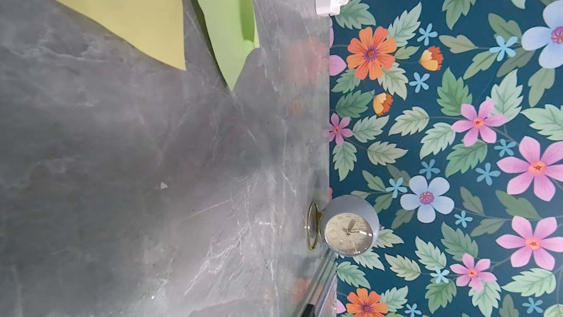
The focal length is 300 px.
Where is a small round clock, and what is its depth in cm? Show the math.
Pixel: (347, 219)
Edge pixels: (333, 199), (362, 253)
Size in pixels = √((362 − 333)² + (253 − 199)²) = 61 px
True size ≈ 8.8 cm
Distance from the camera = focal length × true size / size in pixels = 300 × 8.8 / 61 = 43.3 cm
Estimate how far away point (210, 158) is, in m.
0.221
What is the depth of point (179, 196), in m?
0.192
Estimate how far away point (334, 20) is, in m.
0.588
